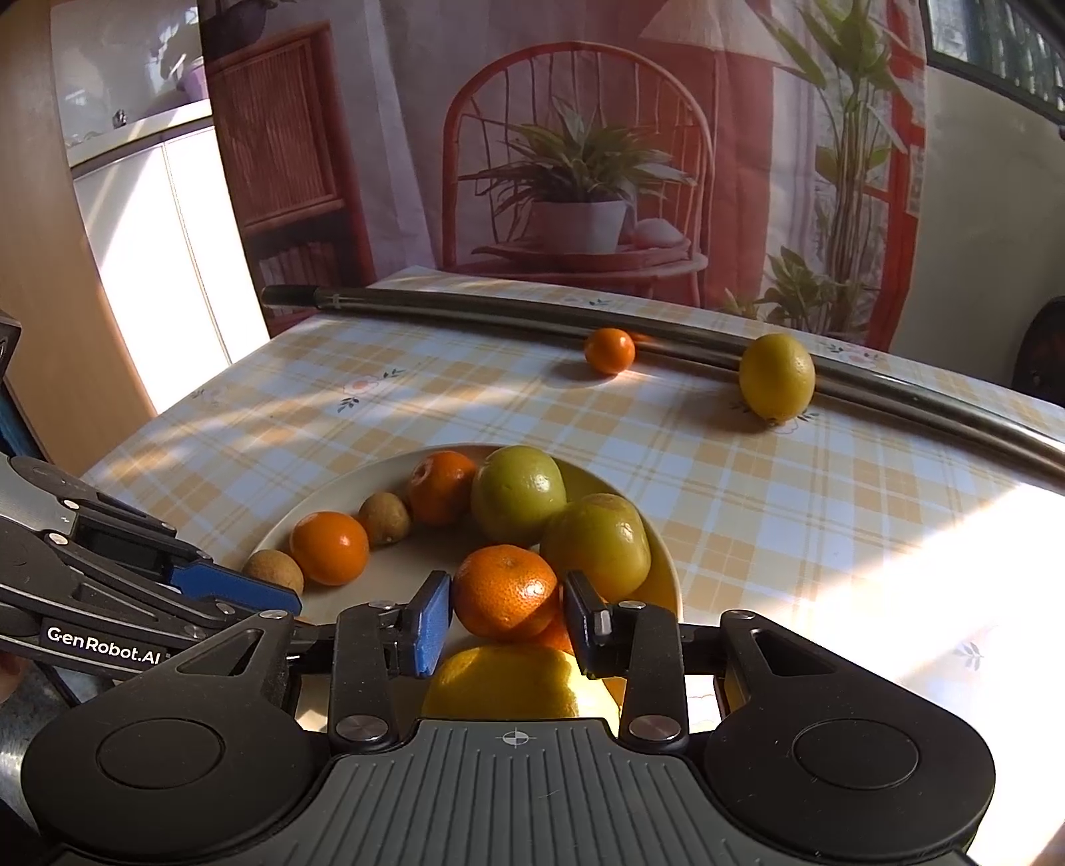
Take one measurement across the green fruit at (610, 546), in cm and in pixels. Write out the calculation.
Real size ≈ 4.6 cm
Edges: (549, 520), (651, 565)
Size in the image = √((651 − 549)² + (565 − 520)²) = 111 px
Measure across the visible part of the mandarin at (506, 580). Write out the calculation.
Real size ≈ 2.9 cm
Edges: (506, 544), (506, 642)
Size in the image = 642 − 544 = 98 px
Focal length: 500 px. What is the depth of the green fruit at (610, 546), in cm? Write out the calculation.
Distance from the camera = focal length × real size ÷ size in the image = 500 × 4.6 ÷ 111 = 20.7 cm
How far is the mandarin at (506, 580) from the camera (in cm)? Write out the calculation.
Distance from the camera = focal length × real size ÷ size in the image = 500 × 2.9 ÷ 98 = 14.8 cm
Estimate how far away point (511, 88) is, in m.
0.538
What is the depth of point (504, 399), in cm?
35.7
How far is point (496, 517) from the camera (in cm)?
21.8
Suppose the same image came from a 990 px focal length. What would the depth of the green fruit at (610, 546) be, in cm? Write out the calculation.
Distance from the camera = focal length × real size ÷ size in the image = 990 × 4.6 ÷ 111 = 41.0 cm
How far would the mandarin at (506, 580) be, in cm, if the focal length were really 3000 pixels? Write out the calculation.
Distance from the camera = focal length × real size ÷ size in the image = 3000 × 2.9 ÷ 98 = 88.8 cm
